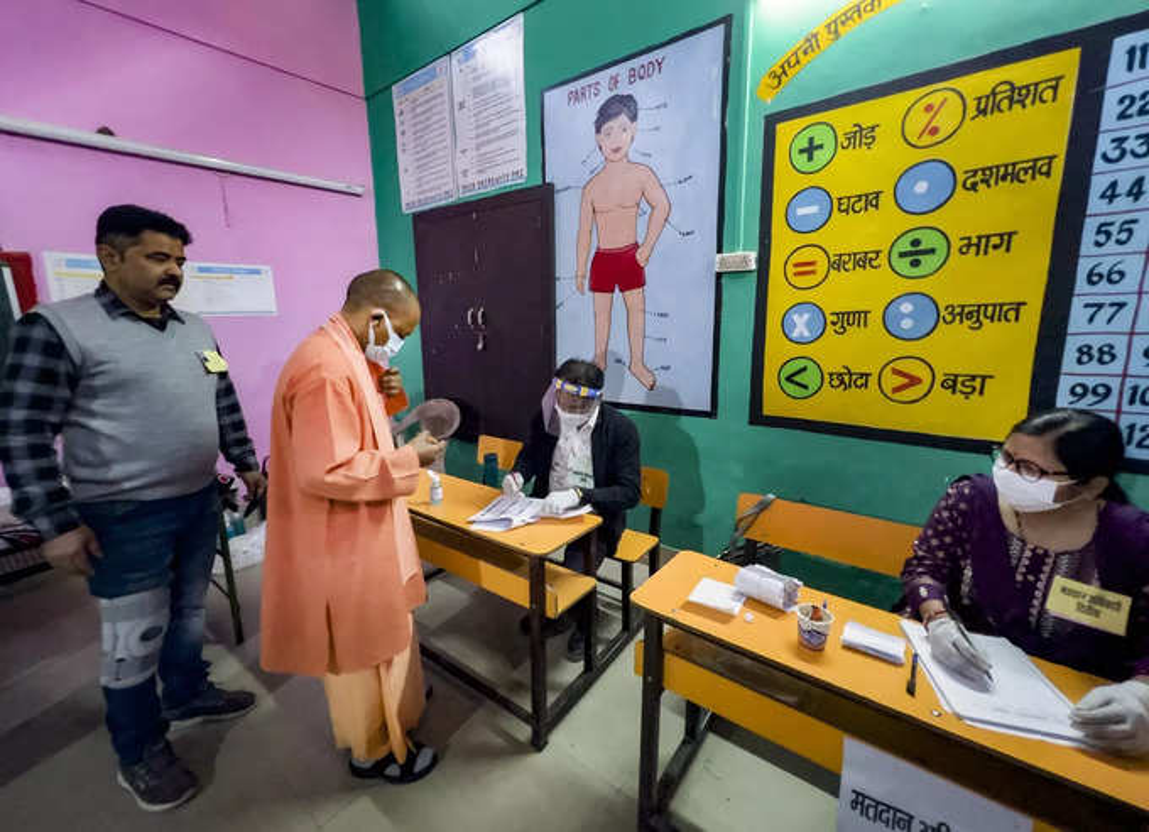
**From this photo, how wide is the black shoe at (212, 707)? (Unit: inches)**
~3.8 inches

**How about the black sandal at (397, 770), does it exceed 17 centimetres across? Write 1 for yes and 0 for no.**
0

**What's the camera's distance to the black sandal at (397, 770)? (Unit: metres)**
~1.298 metres

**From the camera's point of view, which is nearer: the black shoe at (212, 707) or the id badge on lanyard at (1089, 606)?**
the id badge on lanyard

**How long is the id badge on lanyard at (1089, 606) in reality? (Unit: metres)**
~0.136 metres

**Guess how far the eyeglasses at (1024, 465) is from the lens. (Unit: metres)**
~1.006 metres

